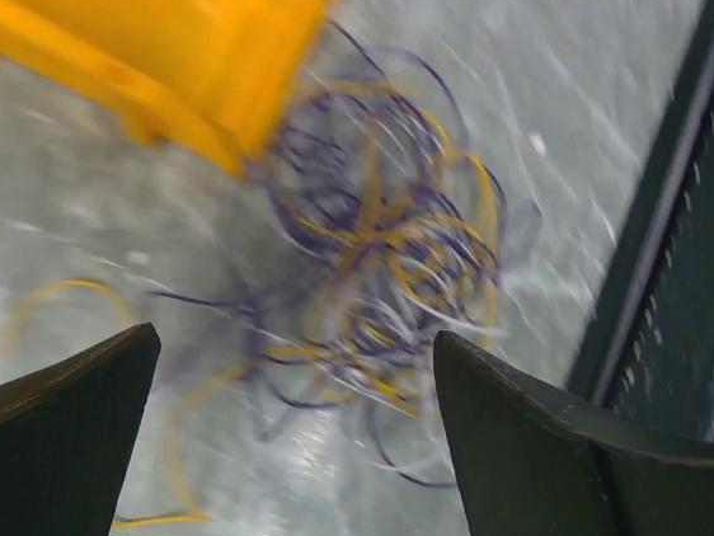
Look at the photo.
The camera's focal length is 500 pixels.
Camera view: the yellow bin @ (x=193, y=55) left or right of the gripper?
1. right
2. left
=> 2
How far must you still advance to be level with the yellow bin @ (x=193, y=55)?
1. 10.0 centimetres
2. 32.4 centimetres
3. 5.6 centimetres
4. 18.1 centimetres
=> 4
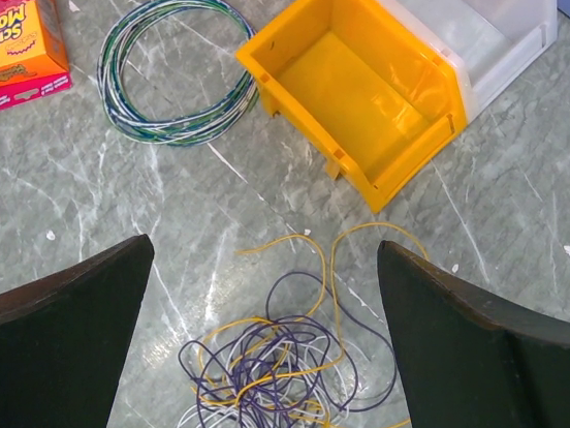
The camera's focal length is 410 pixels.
Camera view: the translucent white bin @ (x=482, y=5) left or right of the gripper?
1. left
2. right
=> 2
How far must you still advance to be level with the translucent white bin @ (x=482, y=5)?
1. 32.6 centimetres
2. 18.7 centimetres
3. 10.8 centimetres
=> 1
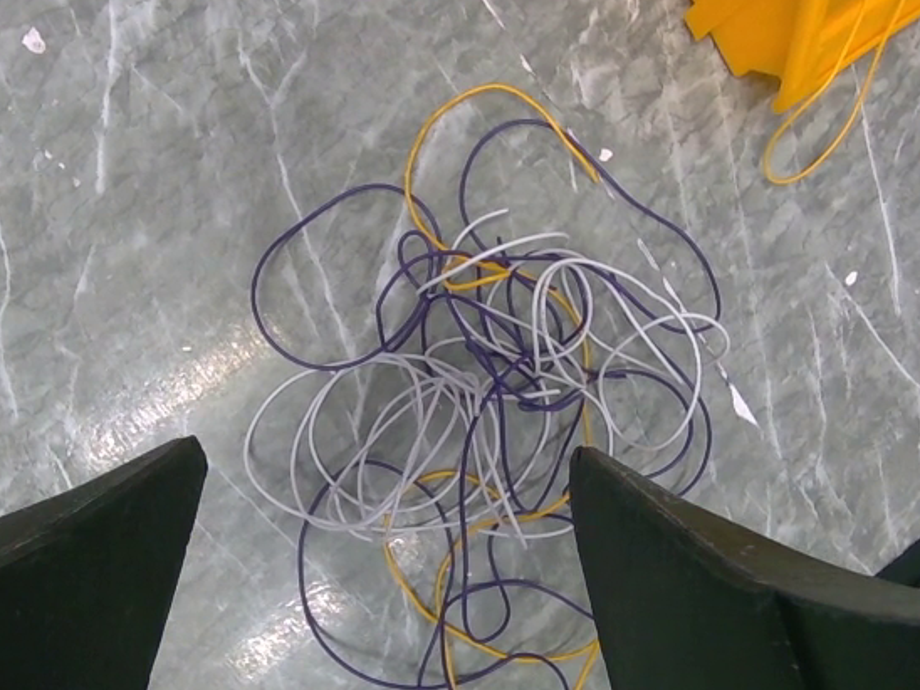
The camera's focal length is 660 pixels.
Camera view: the yellow bin @ (x=783, y=26) left or right of the gripper?
1. right
2. left
=> 1
How far must you still advance to be level with the yellow bin @ (x=783, y=26)?
1. 21.0 centimetres
2. 6.0 centimetres
3. 39.3 centimetres
4. 11.3 centimetres
=> 1
